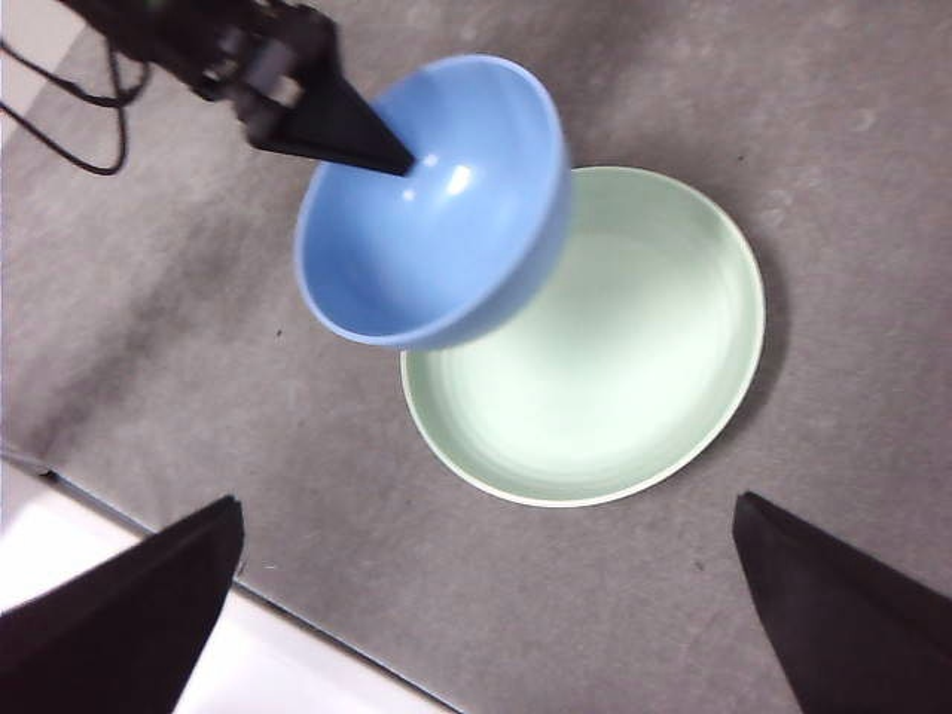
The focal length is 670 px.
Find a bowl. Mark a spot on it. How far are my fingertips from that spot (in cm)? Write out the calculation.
Where the fingertips would meet: at (493, 516), depth ~ 12.3 cm
Bowl: at (433, 225), depth ~ 34.3 cm
Ahead = object depth - fingertip depth = 34.3 - 12.3 = 22.0 cm
Right of the fingertips ~ -2.9 cm
Down from the fingertips ~ -9.6 cm
Straight-line distance = sqrt(ahead**2 + right**2 + down**2) = sqrt(22.0**2 + (-2.9)**2 + (-9.6)**2) = 24.2 cm
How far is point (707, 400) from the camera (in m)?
0.34
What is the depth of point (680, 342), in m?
0.36
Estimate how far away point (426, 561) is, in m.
0.37
